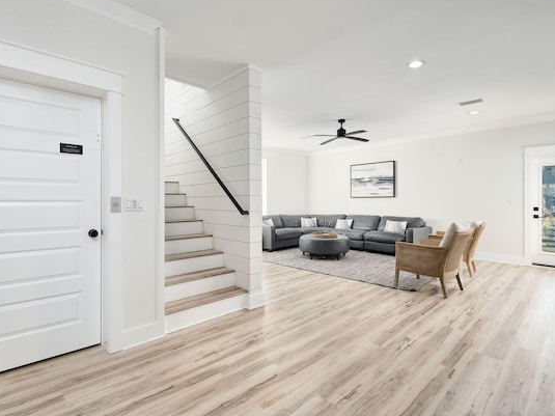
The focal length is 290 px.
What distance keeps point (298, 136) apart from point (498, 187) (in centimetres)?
421

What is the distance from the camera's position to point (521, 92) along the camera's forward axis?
437 centimetres

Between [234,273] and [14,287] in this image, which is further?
[234,273]

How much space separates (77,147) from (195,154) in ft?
6.30

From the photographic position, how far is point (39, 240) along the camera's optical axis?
2.11 m

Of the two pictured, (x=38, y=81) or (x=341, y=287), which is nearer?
(x=38, y=81)

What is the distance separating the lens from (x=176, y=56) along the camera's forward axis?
10.3 ft

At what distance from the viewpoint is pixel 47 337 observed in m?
2.14

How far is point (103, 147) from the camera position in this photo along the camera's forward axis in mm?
2383

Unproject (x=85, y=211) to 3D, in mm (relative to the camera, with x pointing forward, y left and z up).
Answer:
(2319, 1565, -26)

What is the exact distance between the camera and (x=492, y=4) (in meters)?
2.42

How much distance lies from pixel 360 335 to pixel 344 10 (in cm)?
281

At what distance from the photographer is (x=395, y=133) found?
22.6 ft

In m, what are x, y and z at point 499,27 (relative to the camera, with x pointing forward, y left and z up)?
(2.73, -1.98, 1.61)

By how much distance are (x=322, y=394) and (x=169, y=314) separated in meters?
1.52

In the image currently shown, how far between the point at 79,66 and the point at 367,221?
6918 millimetres

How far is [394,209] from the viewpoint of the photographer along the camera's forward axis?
7.68 m

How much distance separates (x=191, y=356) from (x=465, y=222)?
20.8 ft

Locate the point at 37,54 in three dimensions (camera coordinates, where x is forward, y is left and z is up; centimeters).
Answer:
(196, 167, 107)

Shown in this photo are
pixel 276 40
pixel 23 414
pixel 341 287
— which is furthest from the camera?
pixel 341 287

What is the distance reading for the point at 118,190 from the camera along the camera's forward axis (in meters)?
2.33

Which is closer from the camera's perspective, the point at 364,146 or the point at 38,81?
the point at 38,81

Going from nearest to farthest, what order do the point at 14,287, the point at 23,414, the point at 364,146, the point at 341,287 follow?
1. the point at 23,414
2. the point at 14,287
3. the point at 341,287
4. the point at 364,146
